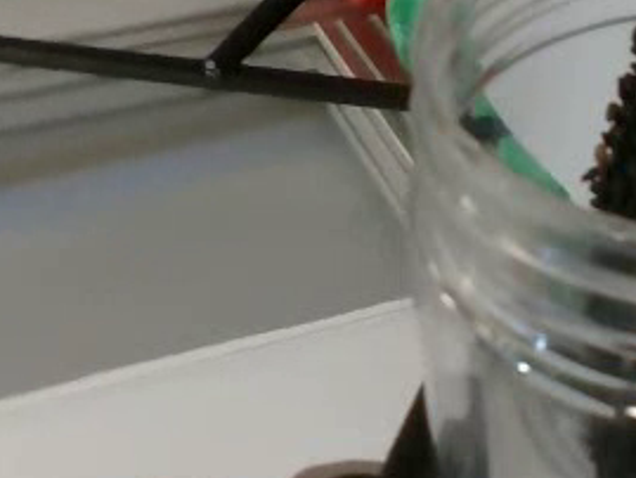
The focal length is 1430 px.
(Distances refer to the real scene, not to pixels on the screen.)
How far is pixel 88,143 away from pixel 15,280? Between pixel 88,143 and pixel 15,280, the distance is 14.6 cm.
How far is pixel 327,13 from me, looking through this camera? Seen from the camera, pixel 327,13 lies at a depth of 108.2 cm.
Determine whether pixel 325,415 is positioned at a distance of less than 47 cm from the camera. nope
